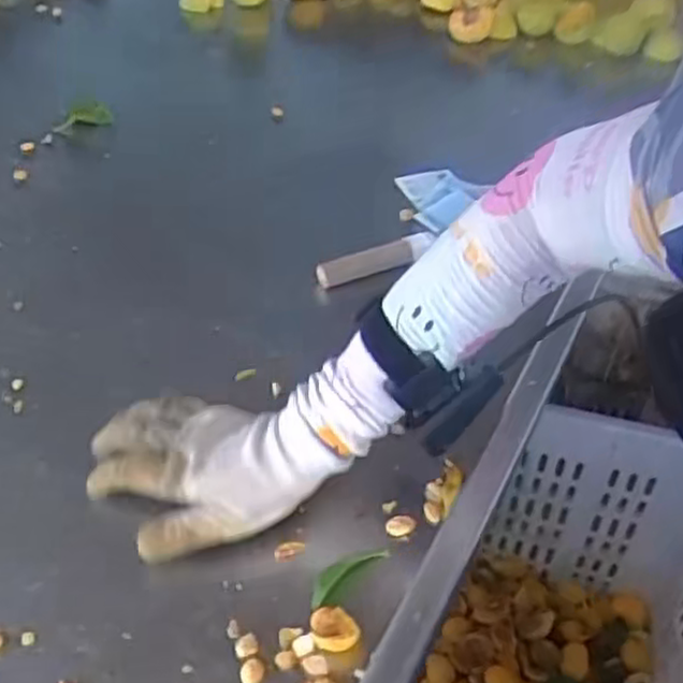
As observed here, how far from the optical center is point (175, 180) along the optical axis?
0.94 meters

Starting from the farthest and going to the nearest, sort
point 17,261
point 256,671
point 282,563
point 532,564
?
point 532,564
point 17,261
point 282,563
point 256,671

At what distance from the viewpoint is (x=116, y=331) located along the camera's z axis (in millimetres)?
646

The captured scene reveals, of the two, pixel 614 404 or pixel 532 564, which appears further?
pixel 614 404

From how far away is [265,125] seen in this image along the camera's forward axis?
0.97 metres

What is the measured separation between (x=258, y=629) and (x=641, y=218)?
0.30 metres

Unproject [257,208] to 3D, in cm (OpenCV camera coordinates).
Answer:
(-10.6, -16.7, 101.0)

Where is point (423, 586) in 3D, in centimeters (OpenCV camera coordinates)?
(4.4, 13.2, 42.6)

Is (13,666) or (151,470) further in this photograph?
(151,470)

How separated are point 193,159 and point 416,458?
0.54 metres

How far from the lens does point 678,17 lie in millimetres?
1122

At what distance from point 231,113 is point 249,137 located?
3.7cm

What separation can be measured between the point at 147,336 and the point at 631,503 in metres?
0.51

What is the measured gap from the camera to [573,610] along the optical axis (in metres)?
0.88

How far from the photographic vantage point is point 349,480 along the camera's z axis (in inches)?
21.17

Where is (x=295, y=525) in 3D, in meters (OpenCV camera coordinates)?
(-0.030, 0.120, 0.515)

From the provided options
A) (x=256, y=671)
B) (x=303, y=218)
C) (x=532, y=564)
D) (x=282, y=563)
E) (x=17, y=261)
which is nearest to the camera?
(x=256, y=671)

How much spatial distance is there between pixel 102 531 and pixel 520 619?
528 mm

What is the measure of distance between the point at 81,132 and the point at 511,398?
2.110 feet

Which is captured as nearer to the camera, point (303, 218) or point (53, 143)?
point (53, 143)

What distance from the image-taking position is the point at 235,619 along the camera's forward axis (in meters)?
0.46

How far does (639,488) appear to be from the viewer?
79.6 cm

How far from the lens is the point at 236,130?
957mm
